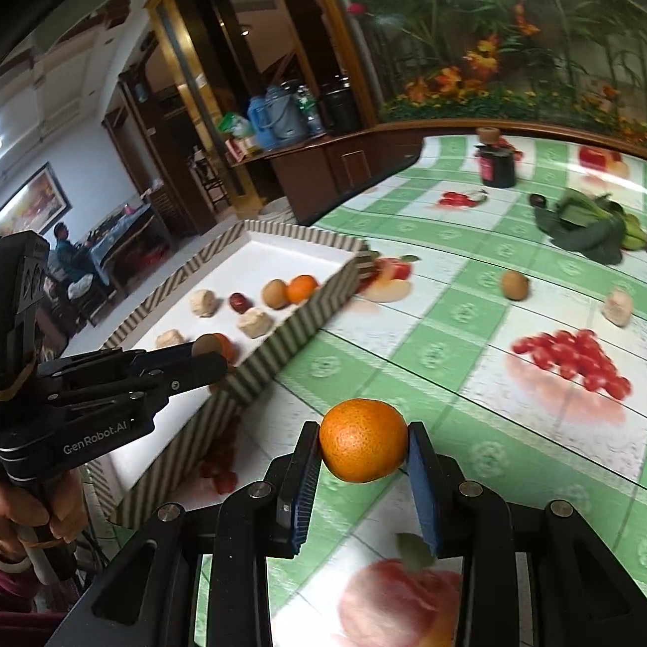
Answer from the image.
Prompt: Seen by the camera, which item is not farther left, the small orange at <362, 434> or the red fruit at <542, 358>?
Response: the red fruit

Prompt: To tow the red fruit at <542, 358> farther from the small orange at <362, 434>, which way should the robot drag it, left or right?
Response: right

